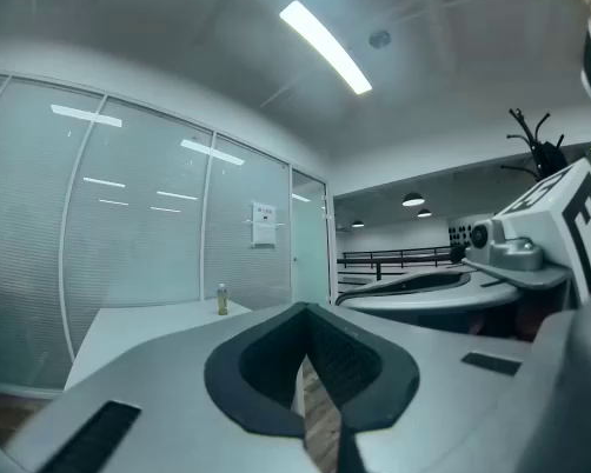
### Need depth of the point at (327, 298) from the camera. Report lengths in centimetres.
about 284 cm

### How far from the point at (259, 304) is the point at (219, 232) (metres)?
about 0.87 m

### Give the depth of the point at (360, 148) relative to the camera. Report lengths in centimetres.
about 273 cm

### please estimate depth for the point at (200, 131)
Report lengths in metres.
about 1.46 m

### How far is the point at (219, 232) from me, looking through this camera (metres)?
about 1.60 m

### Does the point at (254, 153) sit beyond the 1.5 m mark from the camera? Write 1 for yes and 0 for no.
1

